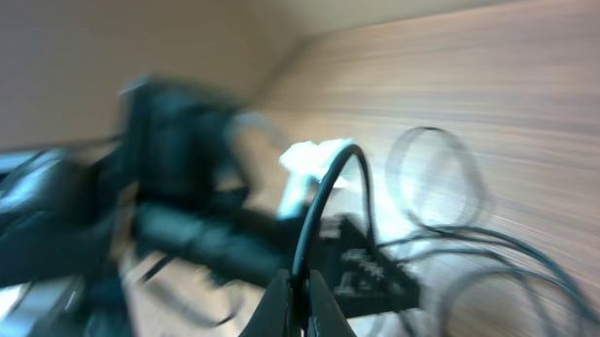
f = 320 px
Depth reading at the spot at pixel column 125, row 165 (m)? Answer: 0.183 m.
How far is the spot at pixel column 184, row 242 to the spot at pixel column 125, row 165 (m)? Answer: 0.058 m.
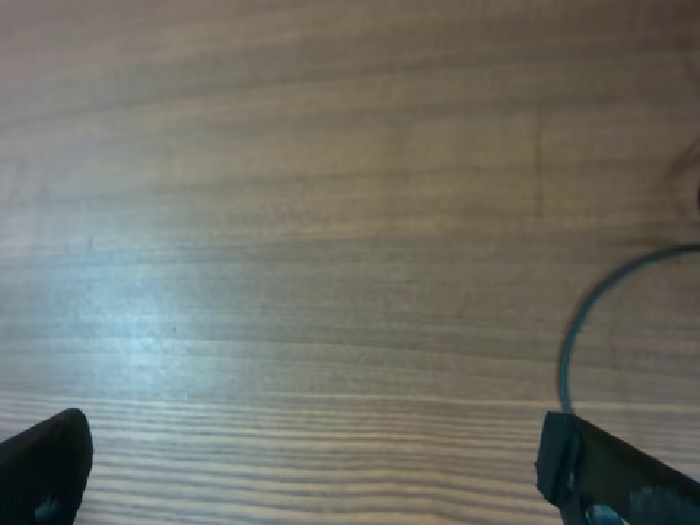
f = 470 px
Depth reading at the spot at pixel column 124, row 172 (m)? Answer: 0.427 m.
How far is the spot at pixel column 360, row 343 to the spot at pixel column 562, row 124 (m)? Answer: 0.226 m.
